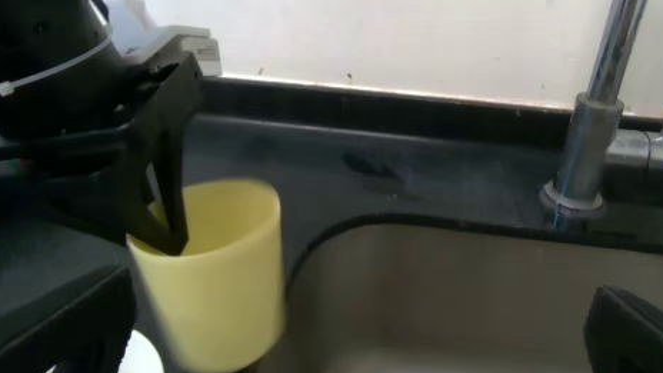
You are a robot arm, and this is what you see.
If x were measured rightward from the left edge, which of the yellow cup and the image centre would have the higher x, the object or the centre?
the centre
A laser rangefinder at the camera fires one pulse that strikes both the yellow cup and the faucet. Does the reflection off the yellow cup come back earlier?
yes
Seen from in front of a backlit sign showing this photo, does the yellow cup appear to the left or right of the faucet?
left
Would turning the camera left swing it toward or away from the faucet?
away from
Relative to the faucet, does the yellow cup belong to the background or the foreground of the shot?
the foreground
